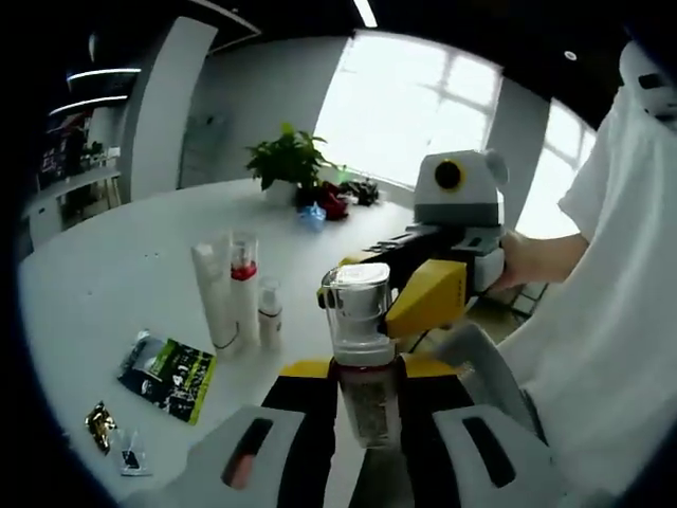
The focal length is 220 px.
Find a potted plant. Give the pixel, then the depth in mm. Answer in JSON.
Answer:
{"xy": [288, 161], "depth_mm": 803}

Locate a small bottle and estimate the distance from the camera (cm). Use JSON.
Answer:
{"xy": [269, 313], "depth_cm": 26.4}

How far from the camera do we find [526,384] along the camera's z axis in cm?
15.6

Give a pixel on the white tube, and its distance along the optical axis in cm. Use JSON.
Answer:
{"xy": [214, 296], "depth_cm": 20.7}

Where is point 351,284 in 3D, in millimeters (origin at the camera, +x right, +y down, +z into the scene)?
(-3, 9, 82)

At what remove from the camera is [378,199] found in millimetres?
1598

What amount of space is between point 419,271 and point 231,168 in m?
2.967

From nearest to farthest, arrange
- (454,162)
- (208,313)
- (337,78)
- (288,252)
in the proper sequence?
(454,162)
(208,313)
(288,252)
(337,78)

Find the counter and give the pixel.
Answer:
(115, 276)

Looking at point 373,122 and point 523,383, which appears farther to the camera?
point 373,122

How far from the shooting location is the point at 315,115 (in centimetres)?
194.3

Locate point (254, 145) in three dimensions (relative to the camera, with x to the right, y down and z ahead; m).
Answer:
(-1.241, -1.335, 2.137)

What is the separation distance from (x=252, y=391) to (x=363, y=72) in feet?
8.402

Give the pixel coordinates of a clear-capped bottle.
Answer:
[361,350]

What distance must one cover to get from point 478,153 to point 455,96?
2298mm

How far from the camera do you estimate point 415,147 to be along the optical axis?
1.951m

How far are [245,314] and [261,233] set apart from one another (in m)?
0.440

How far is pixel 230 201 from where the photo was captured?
85.0 cm

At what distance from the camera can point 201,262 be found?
0.181 metres

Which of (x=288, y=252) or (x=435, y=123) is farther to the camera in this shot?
(x=435, y=123)

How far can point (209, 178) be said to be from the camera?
2.352 metres

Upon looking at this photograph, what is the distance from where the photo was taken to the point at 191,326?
0.279 metres
